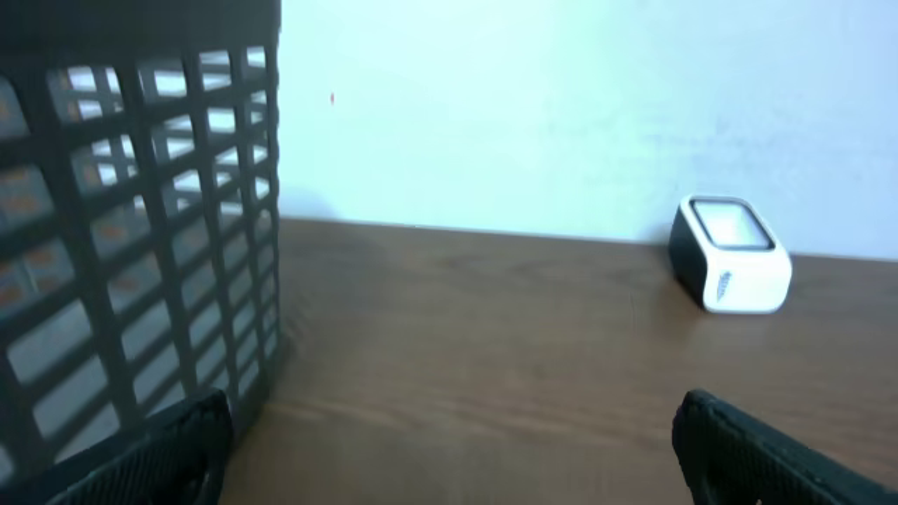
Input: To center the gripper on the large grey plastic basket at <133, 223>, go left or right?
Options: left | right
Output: left
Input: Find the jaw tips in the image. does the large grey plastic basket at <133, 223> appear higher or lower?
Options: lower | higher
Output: higher
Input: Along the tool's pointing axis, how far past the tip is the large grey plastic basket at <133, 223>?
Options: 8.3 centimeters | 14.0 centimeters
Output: 8.3 centimeters
